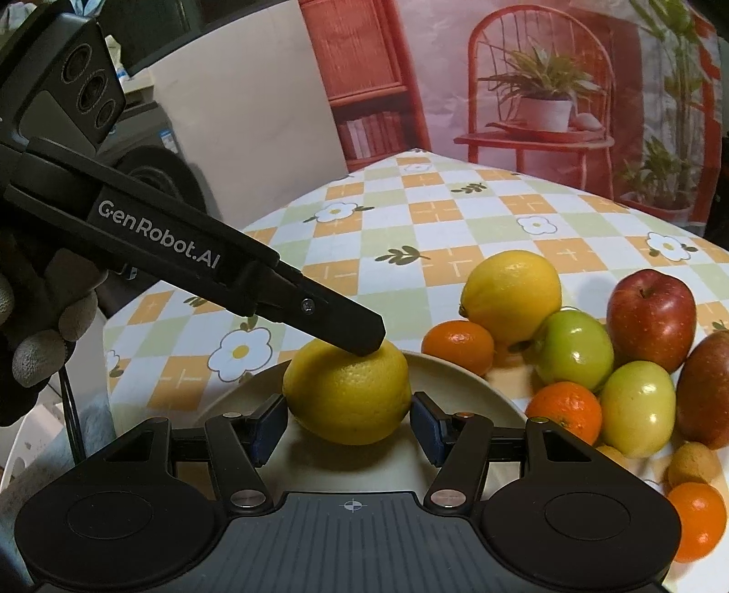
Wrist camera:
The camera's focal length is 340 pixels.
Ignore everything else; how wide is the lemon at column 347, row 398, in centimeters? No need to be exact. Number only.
5

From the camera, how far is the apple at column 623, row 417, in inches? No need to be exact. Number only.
4

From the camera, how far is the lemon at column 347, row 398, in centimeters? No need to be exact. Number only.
12

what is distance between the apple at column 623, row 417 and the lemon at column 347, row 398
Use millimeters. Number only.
125

